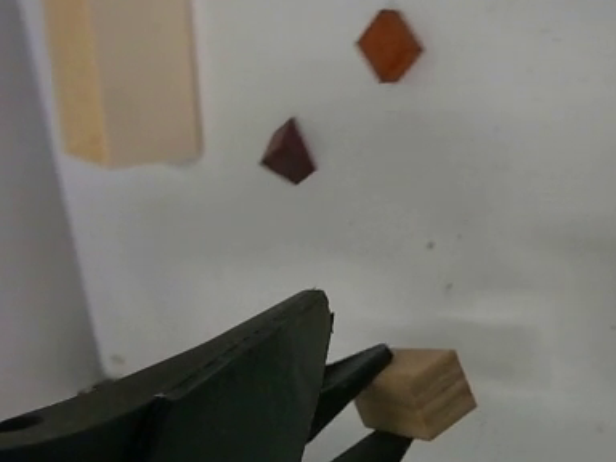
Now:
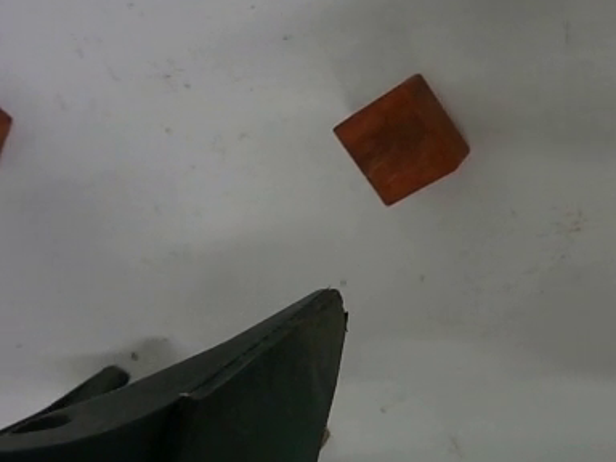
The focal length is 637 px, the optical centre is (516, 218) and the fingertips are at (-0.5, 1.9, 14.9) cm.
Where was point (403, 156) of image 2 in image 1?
out of view
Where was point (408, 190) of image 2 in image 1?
out of view
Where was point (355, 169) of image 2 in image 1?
out of view
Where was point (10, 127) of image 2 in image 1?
[419, 55]
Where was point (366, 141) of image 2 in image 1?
out of view
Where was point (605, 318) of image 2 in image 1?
out of view
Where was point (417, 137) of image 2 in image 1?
out of view
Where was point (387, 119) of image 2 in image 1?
out of view
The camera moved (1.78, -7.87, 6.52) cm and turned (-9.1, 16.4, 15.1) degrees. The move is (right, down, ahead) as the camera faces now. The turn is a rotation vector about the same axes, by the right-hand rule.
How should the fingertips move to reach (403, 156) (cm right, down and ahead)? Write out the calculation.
In image 1: out of view, so can't triangulate
Depth by eye ~ 19.1 cm
Right of the camera = (x - centre x) * depth / focal length = (403 - 516) * 19.1 / 637 = -3.4 cm
Down from the camera = (y - centre y) * depth / focal length = (156 - 218) * 19.1 / 637 = -1.9 cm
From the fingertips = (right, down, depth) - fingertips = (-3.4, -1.9, 19.1) - (-0.5, 1.9, 14.9) = (-2.9, -3.8, 4.2) cm
If I closed now, would that point be between the fingertips? no
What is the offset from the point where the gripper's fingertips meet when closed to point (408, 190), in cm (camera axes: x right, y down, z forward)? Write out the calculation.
In image 1: out of view, so can't triangulate
Depth by eye ~ 19.6 cm
Right of the camera = (x - centre x) * depth / focal length = (408 - 516) * 19.6 / 637 = -3.3 cm
Down from the camera = (y - centre y) * depth / focal length = (190 - 218) * 19.6 / 637 = -0.9 cm
From the fingertips = (right, down, depth) - fingertips = (-3.3, -0.9, 19.6) - (-0.5, 1.9, 14.9) = (-2.8, -2.8, 4.7) cm
If I closed now, would that point be between the fingertips? no
